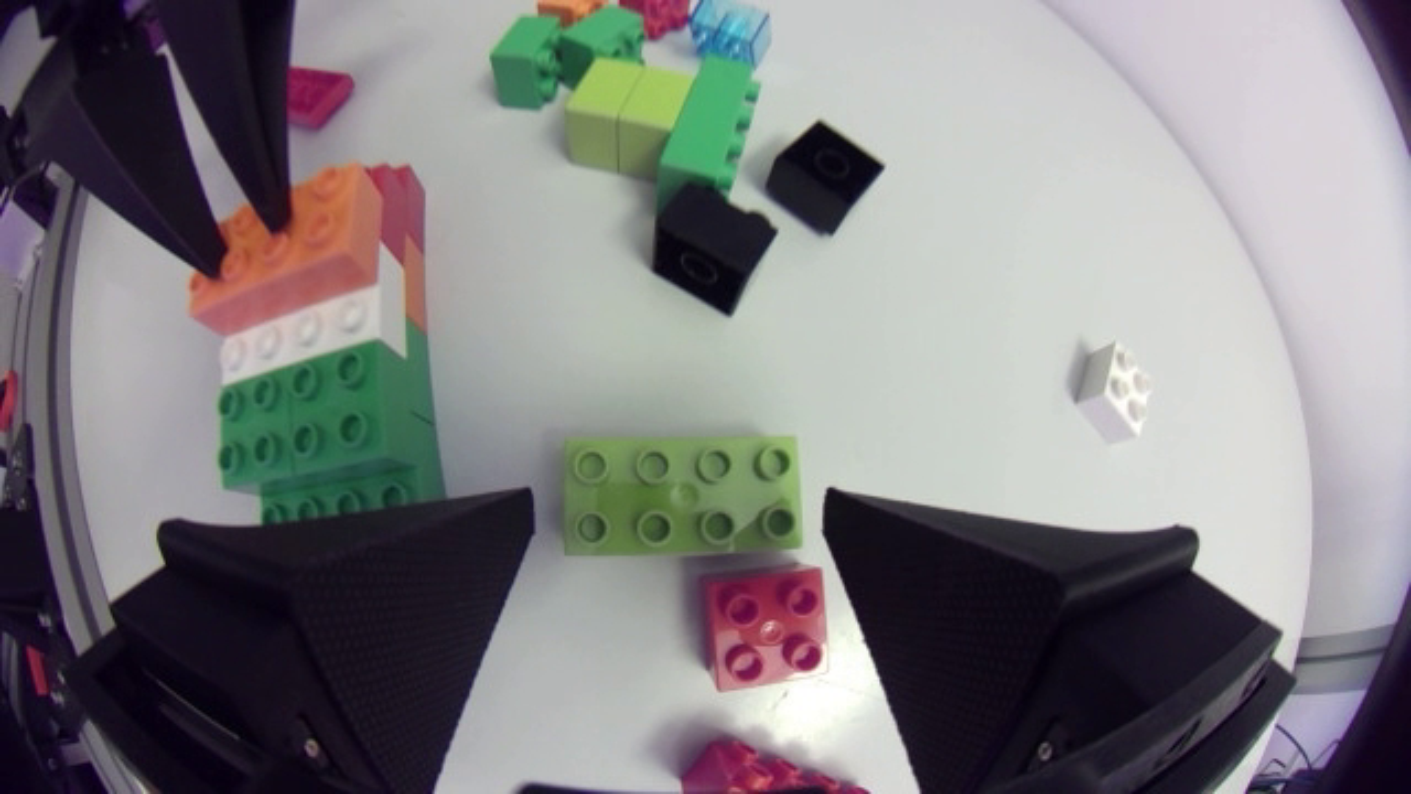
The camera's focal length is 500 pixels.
If the picture were mirrored top-to-bottom, would the loose lime-green two-by-four brick at column 680, row 477 then sit nearer the bottom edge than the small dark-red brick at column 766, row 625?
yes
After turning the printed photo 360 degrees, which side of the loose lime-green two-by-four brick at column 680, row 477 is the small white brick at column 1118, row 391 on, left or right?
right
Measuring how far the small dark-red brick at column 766, row 625 is from the small white brick at column 1118, row 391, with the tape's end hooked on the small dark-red brick at column 766, row 625, which way does the tape run across the photo: right or left?
right
